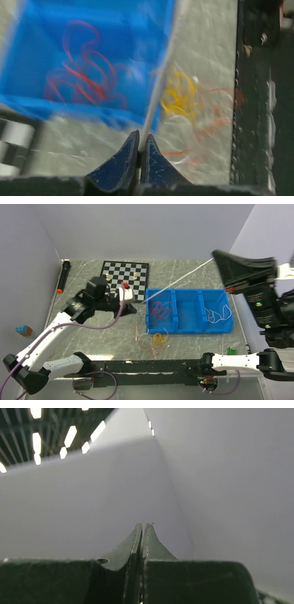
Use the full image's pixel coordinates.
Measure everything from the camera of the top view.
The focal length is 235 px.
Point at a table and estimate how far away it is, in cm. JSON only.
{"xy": [213, 38], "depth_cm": 46.8}
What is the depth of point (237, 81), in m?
0.44
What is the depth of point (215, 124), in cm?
42.2
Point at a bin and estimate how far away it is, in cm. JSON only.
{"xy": [22, 100], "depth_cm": 32.2}
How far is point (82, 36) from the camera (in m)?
0.40
